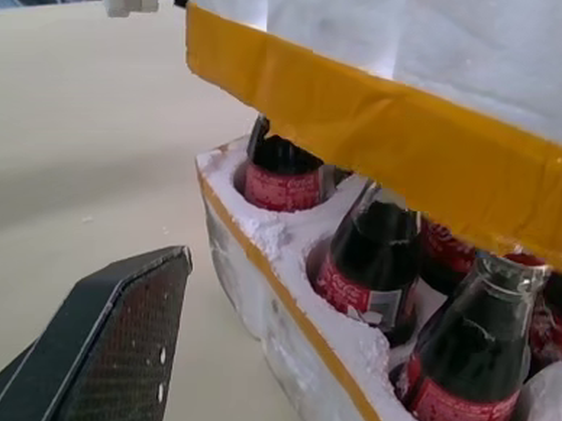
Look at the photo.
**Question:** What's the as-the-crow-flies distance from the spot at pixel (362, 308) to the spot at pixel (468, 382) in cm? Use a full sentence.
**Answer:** The spot at pixel (362, 308) and the spot at pixel (468, 382) are 7.1 cm apart.

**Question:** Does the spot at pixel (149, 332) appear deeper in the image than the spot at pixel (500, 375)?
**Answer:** No

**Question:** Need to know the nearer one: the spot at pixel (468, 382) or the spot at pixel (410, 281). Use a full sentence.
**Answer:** Of the spot at pixel (468, 382) and the spot at pixel (410, 281), the one in front from the camera's view is the spot at pixel (468, 382).

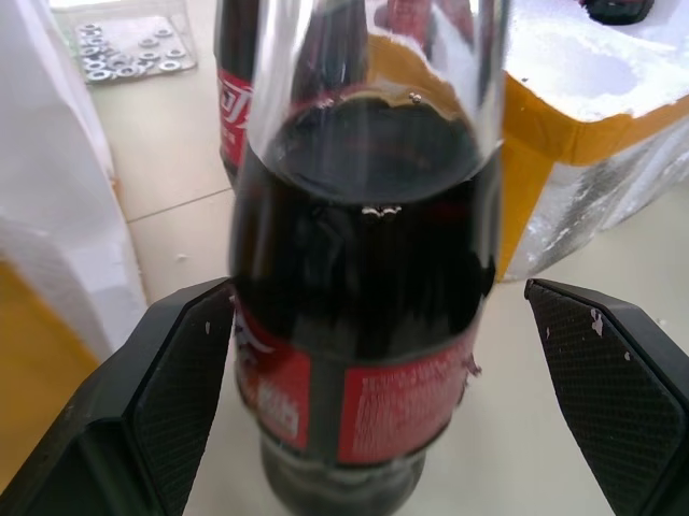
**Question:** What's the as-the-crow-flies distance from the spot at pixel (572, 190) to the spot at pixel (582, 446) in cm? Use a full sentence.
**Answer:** The spot at pixel (572, 190) and the spot at pixel (582, 446) are 11.3 cm apart.

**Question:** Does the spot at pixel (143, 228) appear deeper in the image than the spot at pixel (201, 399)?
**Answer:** Yes

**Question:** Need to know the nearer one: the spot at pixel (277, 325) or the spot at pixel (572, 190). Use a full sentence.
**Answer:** Of the spot at pixel (277, 325) and the spot at pixel (572, 190), the one in front from the camera's view is the spot at pixel (277, 325).

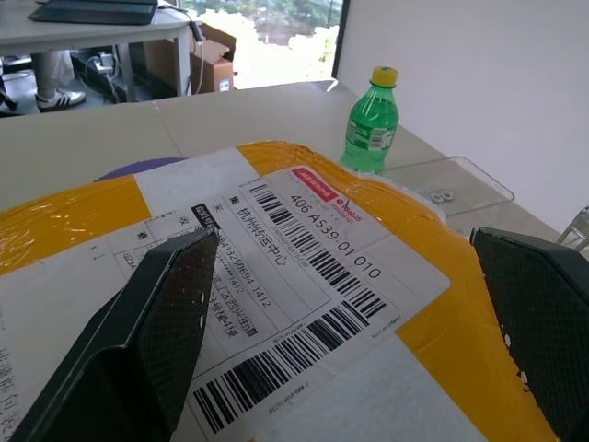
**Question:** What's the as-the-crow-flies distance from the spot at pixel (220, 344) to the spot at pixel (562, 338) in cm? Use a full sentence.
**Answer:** The spot at pixel (220, 344) and the spot at pixel (562, 338) are 7.5 cm apart.

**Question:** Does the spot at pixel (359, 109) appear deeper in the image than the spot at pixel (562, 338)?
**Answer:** Yes

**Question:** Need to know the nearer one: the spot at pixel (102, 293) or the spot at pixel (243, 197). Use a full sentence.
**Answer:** Of the spot at pixel (102, 293) and the spot at pixel (243, 197), the one in front from the camera's view is the spot at pixel (102, 293).

